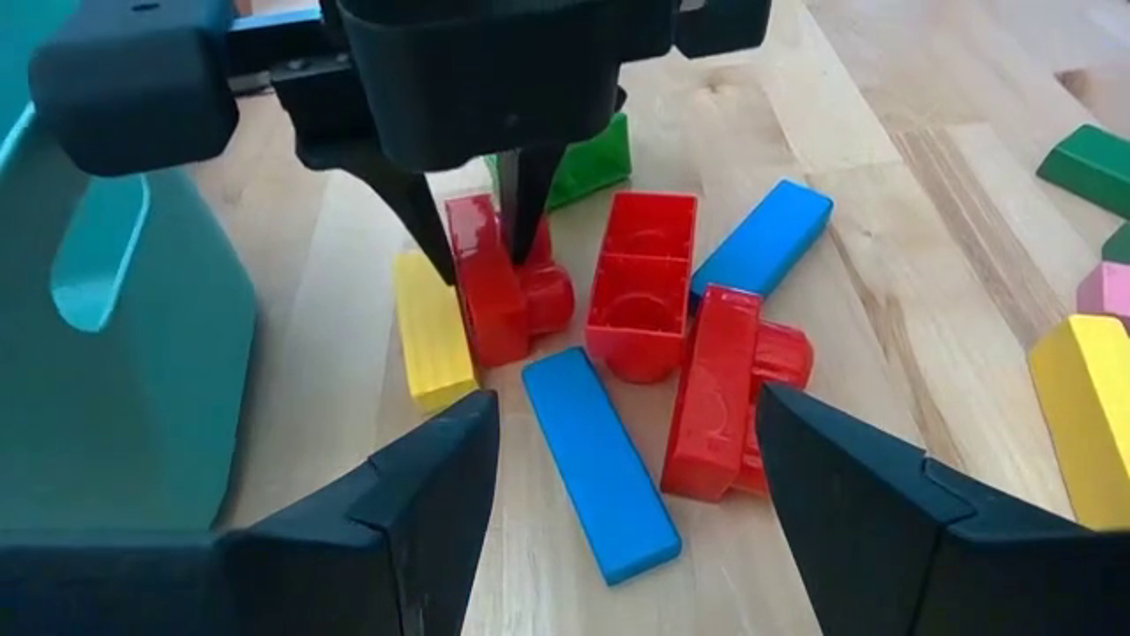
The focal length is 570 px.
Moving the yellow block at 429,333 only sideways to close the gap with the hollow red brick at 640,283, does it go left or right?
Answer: right
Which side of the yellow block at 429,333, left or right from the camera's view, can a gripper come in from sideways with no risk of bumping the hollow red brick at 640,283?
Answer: left
